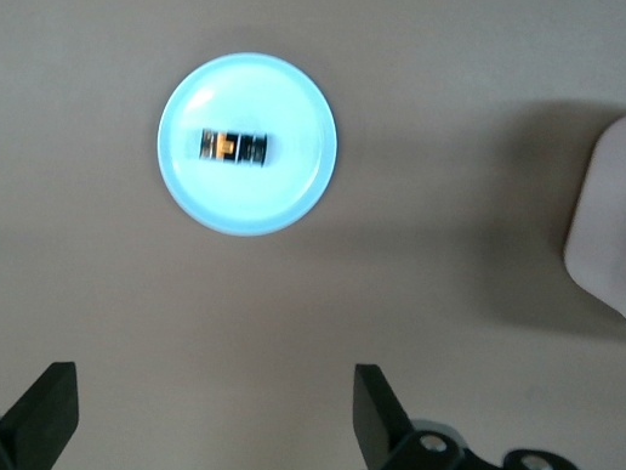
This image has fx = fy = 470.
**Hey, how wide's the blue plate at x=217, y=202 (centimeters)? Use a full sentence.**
The blue plate at x=217, y=202 is roughly 18.6 cm across.

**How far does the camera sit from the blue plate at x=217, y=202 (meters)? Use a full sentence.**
Measured from the camera, the blue plate at x=217, y=202 is 0.514 m away.

